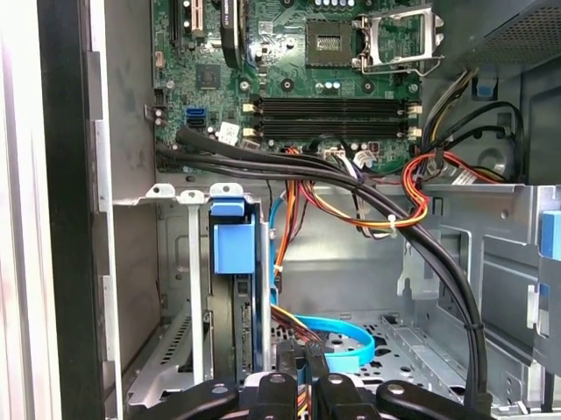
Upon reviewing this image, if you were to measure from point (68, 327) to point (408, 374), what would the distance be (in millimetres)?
224

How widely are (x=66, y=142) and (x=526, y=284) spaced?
0.830ft

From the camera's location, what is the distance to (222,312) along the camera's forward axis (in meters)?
0.191

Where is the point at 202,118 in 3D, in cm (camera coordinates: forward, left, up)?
(30.8, 7.0, 8.5)

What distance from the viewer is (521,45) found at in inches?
10.27

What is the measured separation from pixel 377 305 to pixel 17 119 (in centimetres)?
39.5

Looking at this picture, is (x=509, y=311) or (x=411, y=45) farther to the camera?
(x=411, y=45)

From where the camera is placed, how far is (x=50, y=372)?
166 mm

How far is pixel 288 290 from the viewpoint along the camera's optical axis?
0.350 m

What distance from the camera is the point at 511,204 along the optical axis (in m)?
0.208

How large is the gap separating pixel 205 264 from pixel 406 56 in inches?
10.42

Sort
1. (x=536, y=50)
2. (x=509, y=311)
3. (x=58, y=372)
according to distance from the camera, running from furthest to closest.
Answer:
(x=536, y=50) > (x=509, y=311) > (x=58, y=372)

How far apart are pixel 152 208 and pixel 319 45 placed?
21.3 cm

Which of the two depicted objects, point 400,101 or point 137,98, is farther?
point 400,101

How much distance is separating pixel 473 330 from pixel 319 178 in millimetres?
144

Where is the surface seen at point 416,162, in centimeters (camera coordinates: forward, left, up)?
(30.1, -11.8, 4.5)

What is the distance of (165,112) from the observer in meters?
0.309

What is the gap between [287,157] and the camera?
0.256 metres

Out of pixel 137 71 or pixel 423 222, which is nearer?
pixel 137 71

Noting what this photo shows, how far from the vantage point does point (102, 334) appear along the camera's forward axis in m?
0.171

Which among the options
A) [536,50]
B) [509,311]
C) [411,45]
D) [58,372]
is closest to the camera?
[58,372]

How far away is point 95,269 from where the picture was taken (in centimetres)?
16.7

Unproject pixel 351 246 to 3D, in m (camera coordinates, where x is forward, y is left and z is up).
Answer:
(0.351, -0.071, -0.033)
